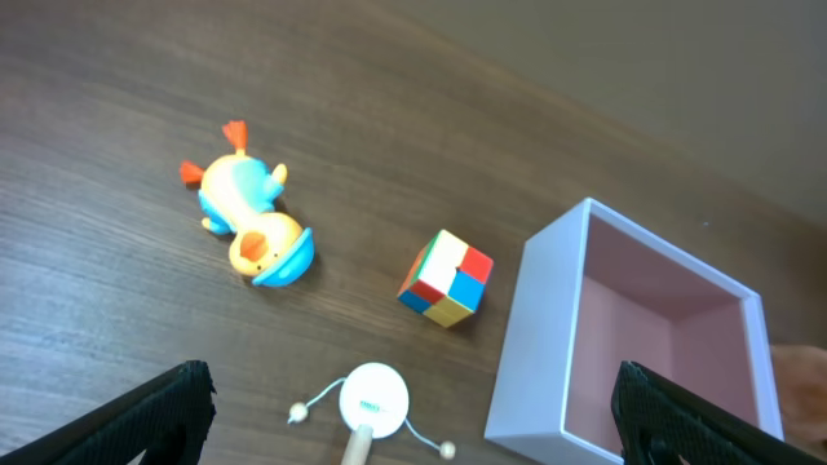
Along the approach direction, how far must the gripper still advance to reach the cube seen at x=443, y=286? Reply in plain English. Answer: Projected onto the approach axis, the distance from the fingertips to the cube seen at x=443, y=286 comes to 0.192 meters.
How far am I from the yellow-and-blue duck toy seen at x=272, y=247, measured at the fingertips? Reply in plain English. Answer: The distance from the fingertips to the yellow-and-blue duck toy is 0.208 meters.
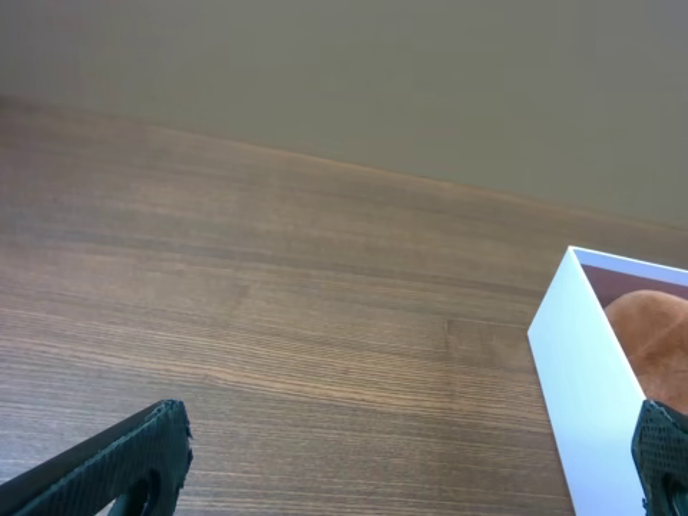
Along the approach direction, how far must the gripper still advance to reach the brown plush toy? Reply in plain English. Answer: Projected onto the approach axis, the distance from the fingertips to the brown plush toy comes to 0.193 meters.
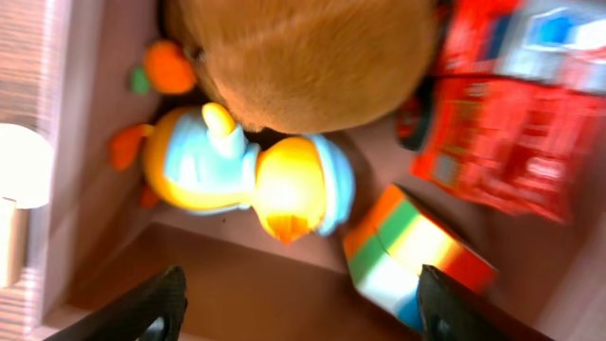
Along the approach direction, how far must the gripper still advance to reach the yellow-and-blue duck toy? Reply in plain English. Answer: Projected onto the approach axis, the distance from the fingertips to the yellow-and-blue duck toy comes to 0.052 meters.
